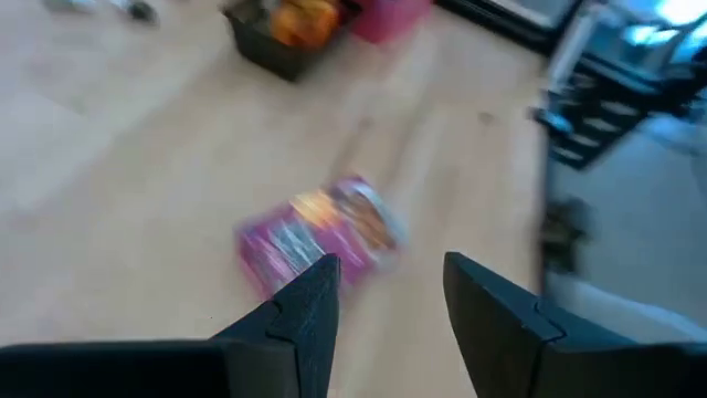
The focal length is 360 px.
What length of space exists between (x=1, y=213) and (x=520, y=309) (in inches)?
13.74

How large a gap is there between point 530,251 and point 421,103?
0.228m

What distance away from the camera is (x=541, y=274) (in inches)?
14.43

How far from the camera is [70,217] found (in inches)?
10.70

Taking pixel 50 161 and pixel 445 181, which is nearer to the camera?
pixel 50 161

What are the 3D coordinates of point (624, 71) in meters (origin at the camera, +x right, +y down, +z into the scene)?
(0.480, -0.235, 0.633)

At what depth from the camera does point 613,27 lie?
0.611m

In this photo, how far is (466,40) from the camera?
602 mm

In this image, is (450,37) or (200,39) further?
(450,37)

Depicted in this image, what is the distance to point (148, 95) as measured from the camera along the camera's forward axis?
35.7 centimetres

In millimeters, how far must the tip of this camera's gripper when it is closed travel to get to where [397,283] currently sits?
215

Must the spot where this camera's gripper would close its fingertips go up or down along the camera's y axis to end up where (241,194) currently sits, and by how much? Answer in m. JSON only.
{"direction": "up", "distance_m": 0.027}

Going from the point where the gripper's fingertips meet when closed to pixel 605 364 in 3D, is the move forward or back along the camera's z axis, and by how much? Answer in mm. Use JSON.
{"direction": "back", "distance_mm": 65}

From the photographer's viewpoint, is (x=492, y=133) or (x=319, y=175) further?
(x=492, y=133)

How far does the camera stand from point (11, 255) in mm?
247

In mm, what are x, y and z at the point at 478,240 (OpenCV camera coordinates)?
(127, 39, 369)

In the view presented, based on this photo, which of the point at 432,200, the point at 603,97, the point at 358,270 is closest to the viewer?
the point at 358,270

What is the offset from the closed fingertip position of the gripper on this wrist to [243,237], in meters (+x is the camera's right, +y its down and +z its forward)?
(-0.092, 0.006, 0.150)

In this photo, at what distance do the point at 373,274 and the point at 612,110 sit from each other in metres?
0.621

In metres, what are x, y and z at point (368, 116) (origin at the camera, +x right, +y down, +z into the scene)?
(0.014, -0.103, 0.429)

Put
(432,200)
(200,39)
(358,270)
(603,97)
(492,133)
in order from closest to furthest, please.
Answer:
1. (358,270)
2. (432,200)
3. (200,39)
4. (492,133)
5. (603,97)

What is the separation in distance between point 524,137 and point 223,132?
39.0cm

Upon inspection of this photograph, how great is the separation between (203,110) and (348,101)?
0.540ft

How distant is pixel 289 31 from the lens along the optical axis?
0.379 metres

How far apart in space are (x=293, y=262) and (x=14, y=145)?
0.254 metres

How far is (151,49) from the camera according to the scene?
1.296 ft

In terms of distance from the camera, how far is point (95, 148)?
0.309m
